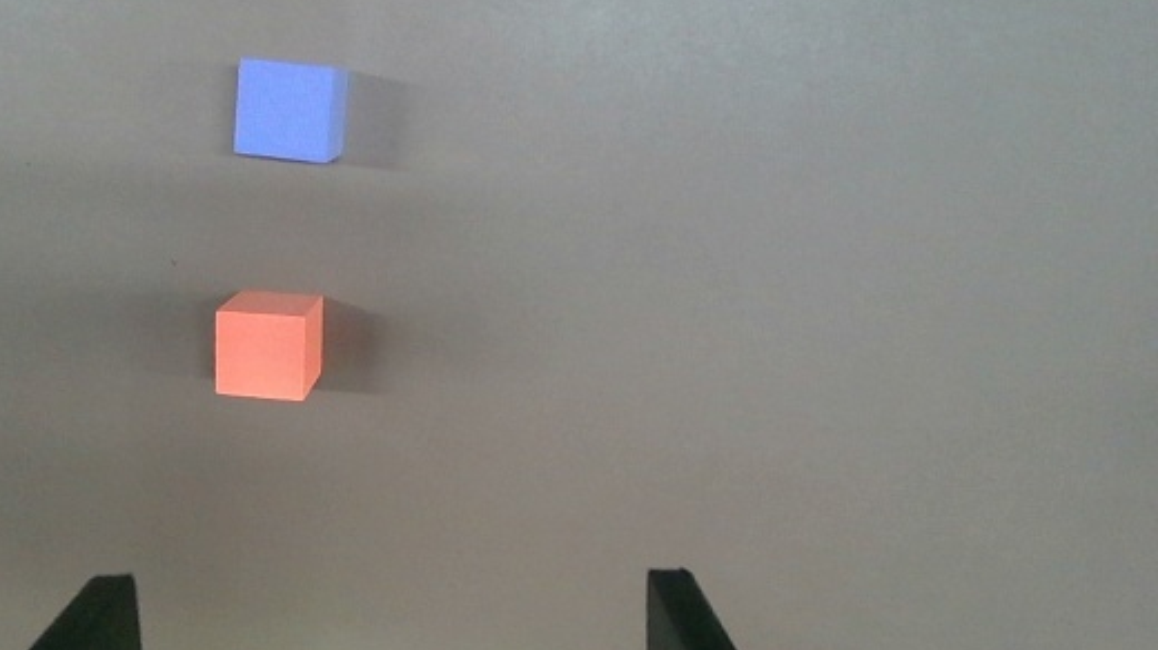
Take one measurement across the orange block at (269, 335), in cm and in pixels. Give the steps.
Actual span ≈ 7.4 cm
Endpoints: (267, 396), (271, 292)
Span in pixels = √((271 - 267)² + (396 - 292)²) = 104 px
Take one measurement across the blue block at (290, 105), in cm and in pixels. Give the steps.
Actual span ≈ 6.0 cm
Endpoints: (286, 158), (295, 63)
Span in pixels = √((295 - 286)² + (158 - 63)²) = 95 px
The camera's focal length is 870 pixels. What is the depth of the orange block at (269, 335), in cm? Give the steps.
Distance from the camera = focal length × actual span / span in pixels = 870 × 7.4 / 104 = 61.9 cm
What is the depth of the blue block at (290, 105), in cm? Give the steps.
Distance from the camera = focal length × actual span / span in pixels = 870 × 6.0 / 95 = 54.9 cm
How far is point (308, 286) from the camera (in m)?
0.638
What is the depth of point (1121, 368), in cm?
60.5
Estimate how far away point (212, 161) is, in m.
0.623
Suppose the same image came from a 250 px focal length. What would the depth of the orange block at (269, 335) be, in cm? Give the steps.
Distance from the camera = focal length × actual span / span in pixels = 250 × 7.4 / 104 = 17.8 cm
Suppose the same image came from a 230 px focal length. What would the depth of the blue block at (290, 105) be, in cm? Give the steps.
Distance from the camera = focal length × actual span / span in pixels = 230 × 6.0 / 95 = 14.5 cm
